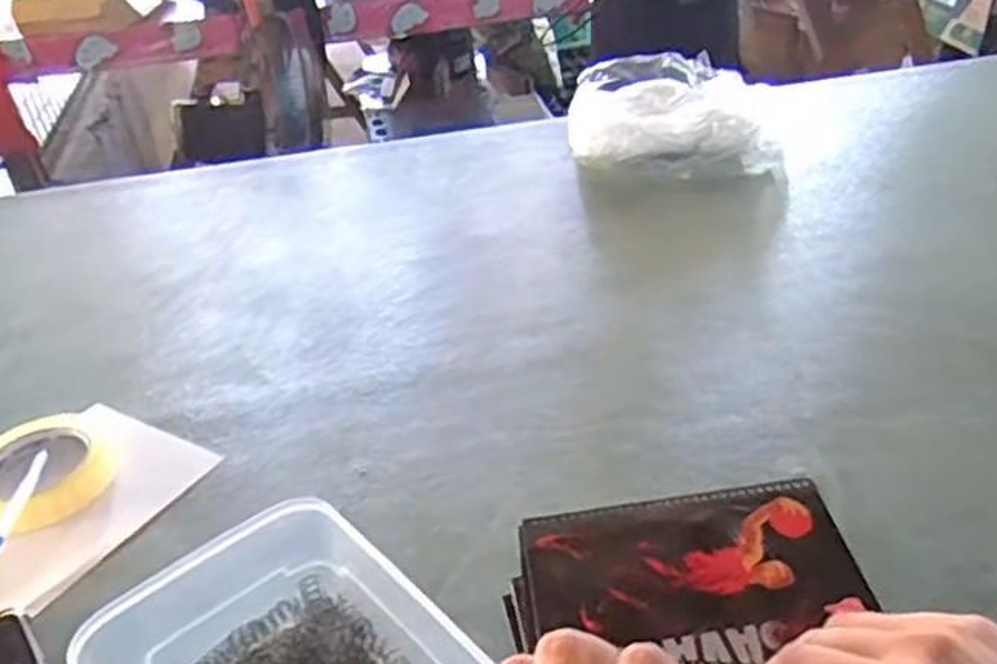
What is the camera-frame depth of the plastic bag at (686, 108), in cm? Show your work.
Edges: (566, 117), (777, 117)
Physical size parallel to the image plane ≈ 28.3 cm
Size in pixels = 777 - 566 = 211 px
Focal length ≈ 860 px
Distance = focal length * physical size / size in pixels = 860 * 28.3 / 211 = 115.3 cm
